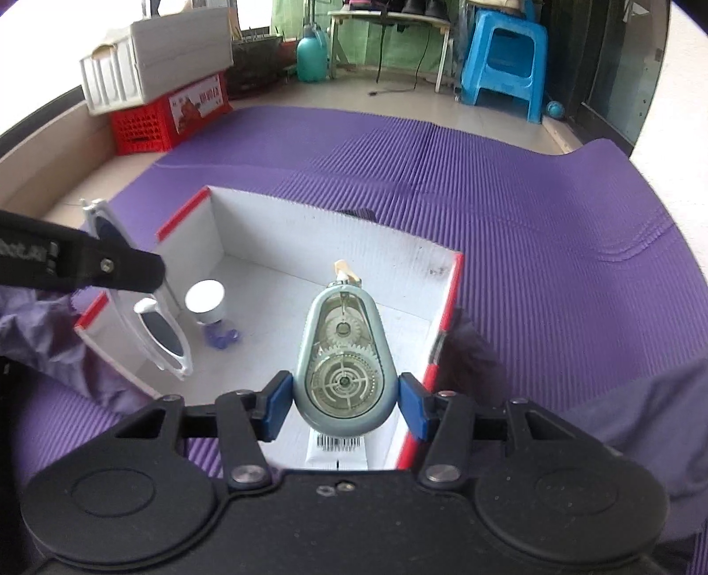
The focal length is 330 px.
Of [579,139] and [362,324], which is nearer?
[362,324]

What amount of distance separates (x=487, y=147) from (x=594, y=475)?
888mm

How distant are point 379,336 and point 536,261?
430 mm

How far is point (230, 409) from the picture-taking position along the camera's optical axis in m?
0.09

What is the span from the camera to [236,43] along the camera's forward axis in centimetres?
85.6

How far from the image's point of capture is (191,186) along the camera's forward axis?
22.49 inches

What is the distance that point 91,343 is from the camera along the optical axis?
20.5cm

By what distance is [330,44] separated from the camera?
112.2 centimetres

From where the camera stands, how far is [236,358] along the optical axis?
0.33m

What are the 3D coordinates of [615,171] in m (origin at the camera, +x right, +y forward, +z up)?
(0.610, 0.524, 0.297)

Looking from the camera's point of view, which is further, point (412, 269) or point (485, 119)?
point (485, 119)

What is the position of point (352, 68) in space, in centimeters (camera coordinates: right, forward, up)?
(1.8, 134.8, 116.3)

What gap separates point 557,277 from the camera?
436 mm

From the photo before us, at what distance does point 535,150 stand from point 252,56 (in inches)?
40.83

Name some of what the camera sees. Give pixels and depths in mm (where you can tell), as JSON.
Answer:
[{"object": "white cap", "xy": [205, 301], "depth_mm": 284}, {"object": "pale green correction tape dispenser", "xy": [343, 354], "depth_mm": 139}, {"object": "barcode", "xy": [338, 447]}]

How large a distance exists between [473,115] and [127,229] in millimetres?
1108

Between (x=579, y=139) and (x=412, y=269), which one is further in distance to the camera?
(x=579, y=139)

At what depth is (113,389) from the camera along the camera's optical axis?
28.0cm
